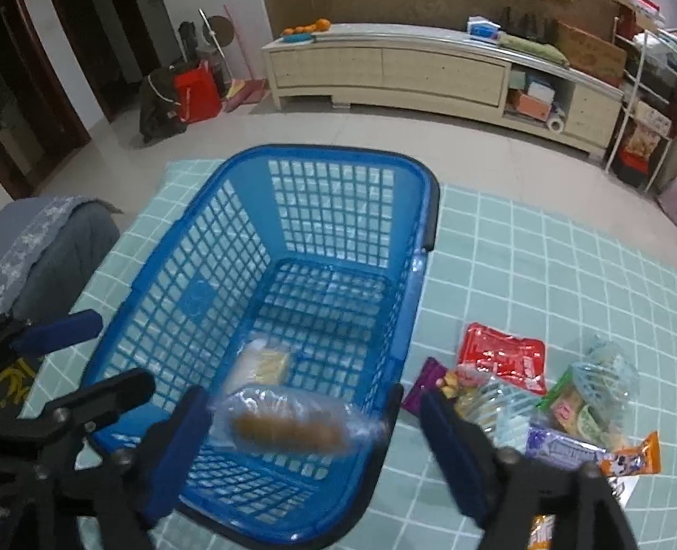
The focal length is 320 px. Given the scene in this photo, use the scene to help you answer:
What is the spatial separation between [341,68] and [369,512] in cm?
158.9

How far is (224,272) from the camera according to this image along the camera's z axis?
286mm

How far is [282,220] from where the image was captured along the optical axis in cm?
32.9

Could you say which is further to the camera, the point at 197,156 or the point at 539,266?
the point at 197,156

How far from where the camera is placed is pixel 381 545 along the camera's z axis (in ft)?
0.573

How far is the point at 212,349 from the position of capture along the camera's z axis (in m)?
0.265

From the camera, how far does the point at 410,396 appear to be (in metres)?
0.241

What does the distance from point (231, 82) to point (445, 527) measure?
219.4 centimetres

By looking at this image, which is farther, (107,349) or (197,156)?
(197,156)

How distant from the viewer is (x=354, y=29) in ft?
3.861

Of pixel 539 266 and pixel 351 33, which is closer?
pixel 539 266

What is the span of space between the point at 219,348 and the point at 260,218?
132mm

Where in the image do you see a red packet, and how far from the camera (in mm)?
(502,357), 252 mm

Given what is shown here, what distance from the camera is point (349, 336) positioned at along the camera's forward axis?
28.3 centimetres

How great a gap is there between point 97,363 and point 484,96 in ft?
5.176

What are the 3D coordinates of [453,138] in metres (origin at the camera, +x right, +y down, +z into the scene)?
(0.506, -0.604, 1.259)

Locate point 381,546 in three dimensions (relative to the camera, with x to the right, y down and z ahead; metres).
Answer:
(0.037, 0.199, 0.174)

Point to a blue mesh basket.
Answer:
[218,263]

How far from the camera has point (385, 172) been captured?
26.0cm
